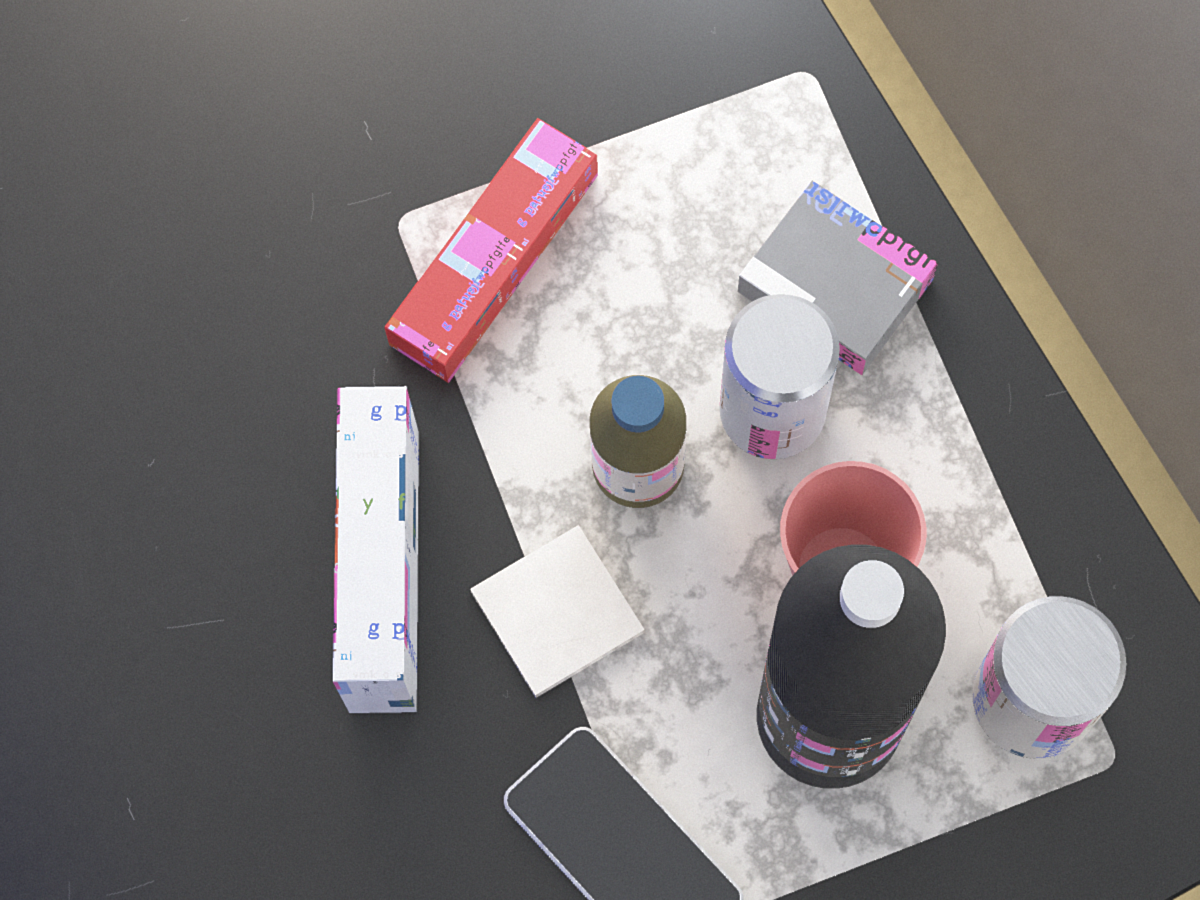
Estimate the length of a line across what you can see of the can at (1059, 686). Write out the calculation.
Actual span ≈ 7.1 cm
Opposite edges: (995, 638), (1099, 716)
Span in the image = √((1099 - 995)² + (716 - 638)²) = 130 px
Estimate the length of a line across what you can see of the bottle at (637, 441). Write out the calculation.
Actual span ≈ 5.5 cm
Opposite edges: (590, 441), (685, 441)
Span in the image = 685 - 590 = 95 px
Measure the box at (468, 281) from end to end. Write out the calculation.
Actual span ≈ 17.1 cm
Opposite edges: (413, 359), (571, 139)
Span in the image = √((571 - 413)² + (359 - 139)²) = 271 px
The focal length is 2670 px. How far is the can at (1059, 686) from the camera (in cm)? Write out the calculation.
Distance = focal length · actual span / span in the image = 2670 · 7.1 / 130 = 145.8 cm
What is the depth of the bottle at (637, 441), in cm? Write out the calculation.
Distance = focal length · actual span / span in the image = 2670 · 5.5 / 95 = 154.6 cm
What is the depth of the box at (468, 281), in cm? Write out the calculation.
Distance = focal length · actual span / span in the image = 2670 · 17.1 / 271 = 168.5 cm
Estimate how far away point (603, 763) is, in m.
1.581
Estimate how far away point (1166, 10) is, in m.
2.032
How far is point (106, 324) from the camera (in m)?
1.675
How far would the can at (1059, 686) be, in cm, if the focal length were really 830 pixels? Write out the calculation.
Distance = focal length · actual span / span in the image = 830 · 7.1 / 130 = 45.3 cm
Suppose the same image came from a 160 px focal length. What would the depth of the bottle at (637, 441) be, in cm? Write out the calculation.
Distance = focal length · actual span / span in the image = 160 · 5.5 / 95 = 9.3 cm
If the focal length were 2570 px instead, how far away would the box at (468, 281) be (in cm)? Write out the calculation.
Distance = focal length · actual span / span in the image = 2570 · 17.1 / 271 = 162.2 cm
